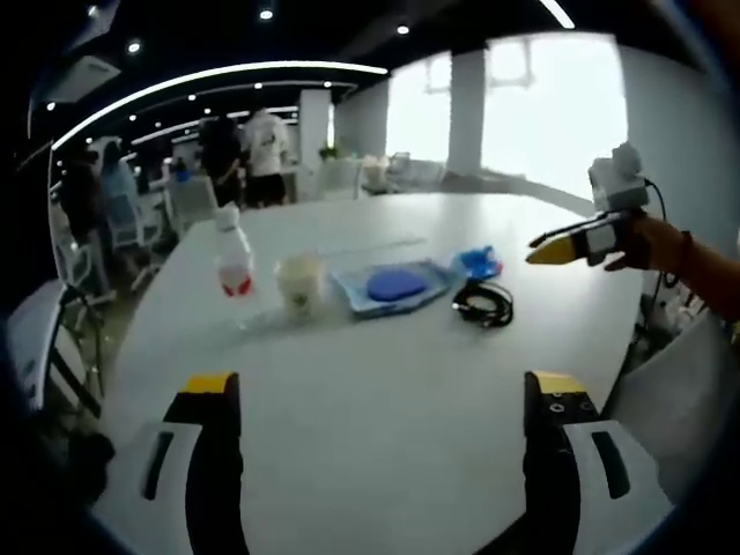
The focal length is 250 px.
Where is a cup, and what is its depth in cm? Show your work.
Location: (306, 266)
Edges: (298, 254), (298, 316)
Size in pixels = 316 - 254 = 62 px
Actual size ≈ 9.0 cm
Distance from the camera = focal length * actual size / size in pixels = 250 * 9.0 / 62 = 36.3 cm
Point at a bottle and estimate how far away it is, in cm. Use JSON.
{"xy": [235, 263], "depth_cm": 26.9}
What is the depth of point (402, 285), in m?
0.421
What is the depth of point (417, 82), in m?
3.097
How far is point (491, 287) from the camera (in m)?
0.444
